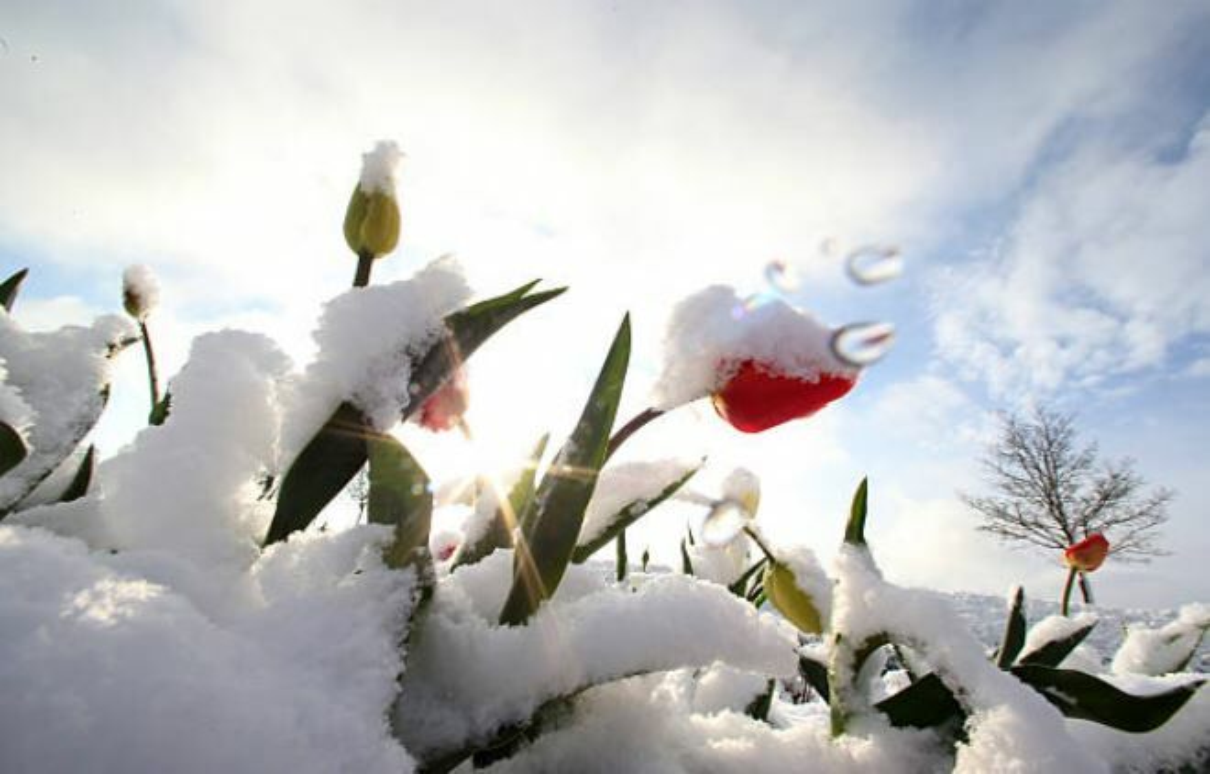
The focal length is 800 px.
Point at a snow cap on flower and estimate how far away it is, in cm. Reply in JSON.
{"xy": [748, 360], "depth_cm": 32.5}
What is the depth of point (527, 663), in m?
0.27
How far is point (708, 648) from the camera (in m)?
0.28
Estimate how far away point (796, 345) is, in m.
0.32
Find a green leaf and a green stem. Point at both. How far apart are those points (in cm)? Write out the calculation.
Green leaf: pixel (567, 490), depth ≈ 28.2 cm
Green stem: pixel (151, 367), depth ≈ 59.1 cm
Difference across the image ≈ 32.4 cm
Depth difference = 59.1 − 28.2 = 30.9 cm
Straight-line distance = √(difference across the image² + depth difference²) = √(32.4² + 30.9²) = 44.8 cm
